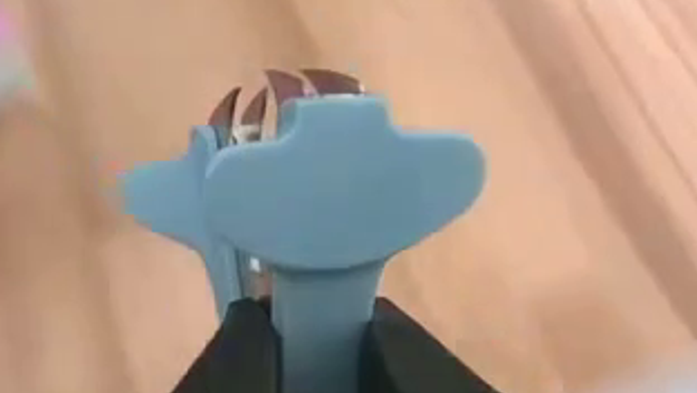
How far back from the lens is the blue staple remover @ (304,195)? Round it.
Roughly 9 cm from the viewpoint.
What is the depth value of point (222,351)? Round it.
Maybe 8 cm.
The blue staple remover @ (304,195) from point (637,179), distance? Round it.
That's roughly 34 cm.
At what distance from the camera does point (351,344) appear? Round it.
Estimated at 10 cm.
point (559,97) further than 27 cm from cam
yes
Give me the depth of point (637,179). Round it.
Close to 40 cm.
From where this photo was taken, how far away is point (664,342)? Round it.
Its depth is about 36 cm.
